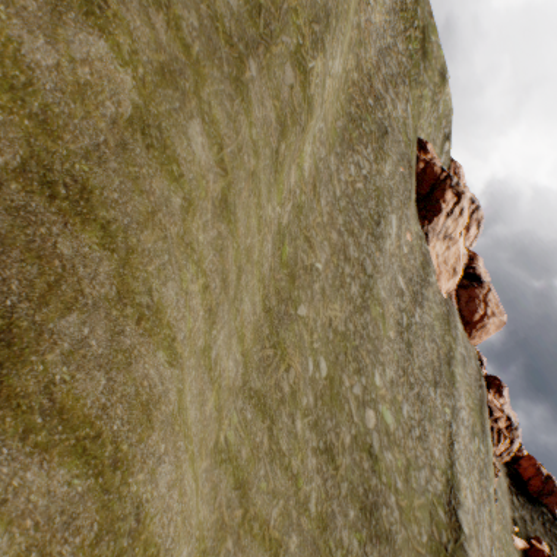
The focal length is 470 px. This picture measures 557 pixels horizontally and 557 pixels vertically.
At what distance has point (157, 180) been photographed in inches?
472

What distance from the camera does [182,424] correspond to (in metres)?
10.8

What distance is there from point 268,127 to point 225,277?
789 centimetres

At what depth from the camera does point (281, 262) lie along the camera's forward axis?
22.6 m

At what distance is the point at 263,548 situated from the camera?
16.3 meters

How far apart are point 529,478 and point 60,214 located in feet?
240

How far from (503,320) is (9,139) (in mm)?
60118

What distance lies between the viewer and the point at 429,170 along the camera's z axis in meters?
53.7

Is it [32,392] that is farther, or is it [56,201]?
[56,201]

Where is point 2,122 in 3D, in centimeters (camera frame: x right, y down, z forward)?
(-519, -290, 897)

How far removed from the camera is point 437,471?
33575mm

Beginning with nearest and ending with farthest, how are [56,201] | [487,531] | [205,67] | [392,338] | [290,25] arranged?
[56,201]
[205,67]
[290,25]
[392,338]
[487,531]

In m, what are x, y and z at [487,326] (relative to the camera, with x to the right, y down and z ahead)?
(25.27, 6.04, 56.66)

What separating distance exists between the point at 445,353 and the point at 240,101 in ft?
116

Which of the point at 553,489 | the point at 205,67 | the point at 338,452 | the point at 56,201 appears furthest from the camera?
the point at 553,489

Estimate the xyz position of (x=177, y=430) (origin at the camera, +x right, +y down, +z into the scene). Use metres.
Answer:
(-2.34, 3.55, 10.55)

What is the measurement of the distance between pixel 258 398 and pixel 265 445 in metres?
1.86

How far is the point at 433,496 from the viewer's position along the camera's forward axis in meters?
31.6

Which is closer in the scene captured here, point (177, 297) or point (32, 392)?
point (32, 392)

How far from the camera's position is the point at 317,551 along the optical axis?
19.5 m

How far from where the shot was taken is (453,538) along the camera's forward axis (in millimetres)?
30756

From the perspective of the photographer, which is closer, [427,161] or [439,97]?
[427,161]

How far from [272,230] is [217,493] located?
37.4 ft
